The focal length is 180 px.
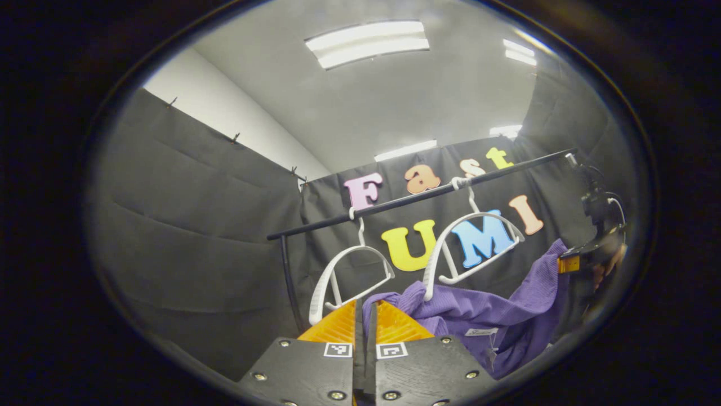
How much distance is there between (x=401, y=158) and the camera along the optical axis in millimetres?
1269

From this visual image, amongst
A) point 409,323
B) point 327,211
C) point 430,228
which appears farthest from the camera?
point 327,211

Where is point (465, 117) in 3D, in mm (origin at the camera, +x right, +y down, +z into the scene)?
(1566, -1470, 2042)

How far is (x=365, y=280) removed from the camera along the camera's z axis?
0.86 metres

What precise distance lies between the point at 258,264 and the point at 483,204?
126.7 cm

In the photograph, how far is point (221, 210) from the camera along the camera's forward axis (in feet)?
2.21

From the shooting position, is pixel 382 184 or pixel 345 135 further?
pixel 345 135

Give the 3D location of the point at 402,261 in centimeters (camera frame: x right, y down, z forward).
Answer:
(22.2, 33.7, 88.1)

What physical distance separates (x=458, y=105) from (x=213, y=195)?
2827 millimetres

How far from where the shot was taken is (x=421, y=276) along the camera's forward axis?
2.611 feet

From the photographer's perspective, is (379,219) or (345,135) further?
(345,135)

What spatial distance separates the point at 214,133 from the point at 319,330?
123.0cm

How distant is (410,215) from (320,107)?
1.76 m

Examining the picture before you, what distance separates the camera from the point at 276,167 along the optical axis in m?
1.26

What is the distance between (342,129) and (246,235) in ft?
6.56

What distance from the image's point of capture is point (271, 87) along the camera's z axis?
1339 mm

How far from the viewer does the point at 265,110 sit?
5.264 feet

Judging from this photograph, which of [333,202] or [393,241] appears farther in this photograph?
[333,202]

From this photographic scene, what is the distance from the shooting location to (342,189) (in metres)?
1.29

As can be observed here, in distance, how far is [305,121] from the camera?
197.1 cm

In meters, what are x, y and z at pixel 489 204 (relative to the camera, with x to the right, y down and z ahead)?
(0.748, 0.004, 0.851)

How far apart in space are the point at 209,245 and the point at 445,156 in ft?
4.87

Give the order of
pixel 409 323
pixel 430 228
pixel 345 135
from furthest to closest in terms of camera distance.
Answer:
1. pixel 345 135
2. pixel 430 228
3. pixel 409 323
